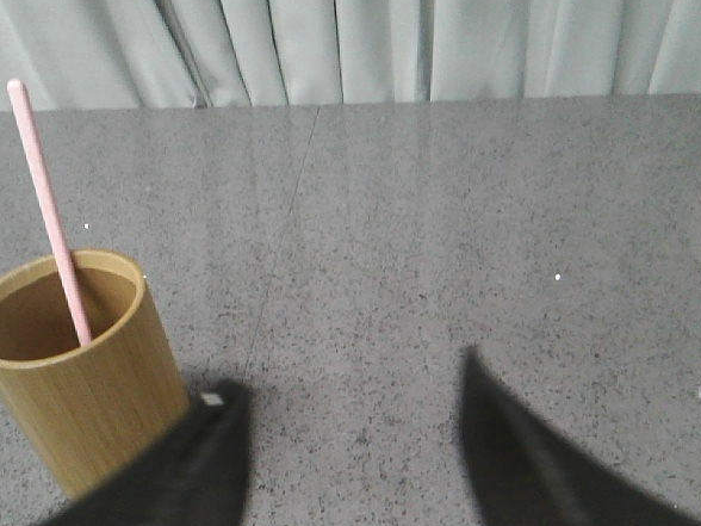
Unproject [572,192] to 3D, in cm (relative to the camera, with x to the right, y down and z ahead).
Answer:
(20.8, -6.6, 55.7)

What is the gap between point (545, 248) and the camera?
0.494 m

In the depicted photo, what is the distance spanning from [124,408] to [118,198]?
36.6cm

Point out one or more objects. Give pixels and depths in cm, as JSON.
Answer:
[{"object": "holder", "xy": [70, 384], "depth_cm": 25.6}, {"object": "chopstick", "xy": [49, 212], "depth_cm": 29.1}]

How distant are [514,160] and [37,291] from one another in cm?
46.5

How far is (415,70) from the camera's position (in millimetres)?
719

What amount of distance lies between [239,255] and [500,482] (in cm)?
43.6

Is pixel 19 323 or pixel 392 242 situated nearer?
pixel 19 323

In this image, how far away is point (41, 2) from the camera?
2.264 ft

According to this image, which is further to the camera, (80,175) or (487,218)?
(80,175)

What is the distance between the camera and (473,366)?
15.73 inches

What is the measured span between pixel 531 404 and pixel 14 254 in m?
0.455

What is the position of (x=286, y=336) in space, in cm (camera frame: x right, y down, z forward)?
(-4.7, 5.4, 43.1)

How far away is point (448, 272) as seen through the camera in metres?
0.476

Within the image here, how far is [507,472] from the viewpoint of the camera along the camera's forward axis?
0.088 metres

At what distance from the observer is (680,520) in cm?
6.7

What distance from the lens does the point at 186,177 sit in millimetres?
621

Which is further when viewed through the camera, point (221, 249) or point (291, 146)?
point (291, 146)
